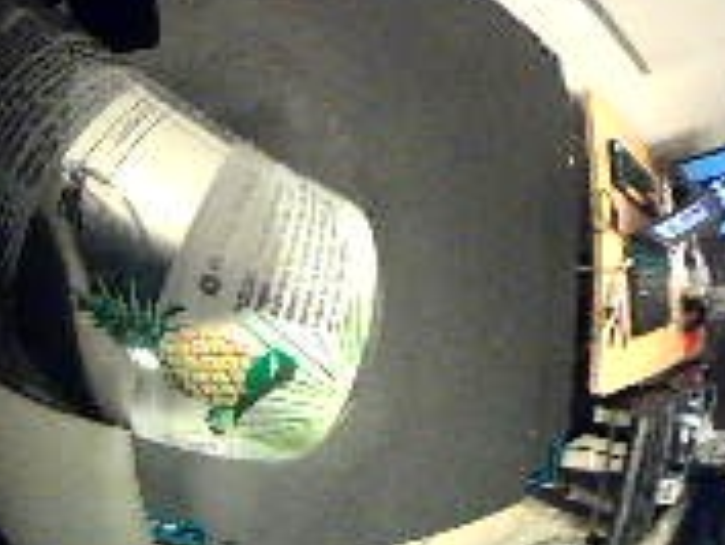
Query: Is the point at (x=468, y=43) more in the foreground than the point at (x=661, y=420)? Reply YES or NO.
Result: YES
Query: I'd like to know the distance between the point at (x=468, y=43) and the point at (x=329, y=75). In centimeters, please. Round it. Spell it out.
Result: Twenty-eight centimetres
Query: Report the depth value at the point at (x=366, y=153). In centimeters, please. Round it. Spell it out.
Result: Thirty-three centimetres
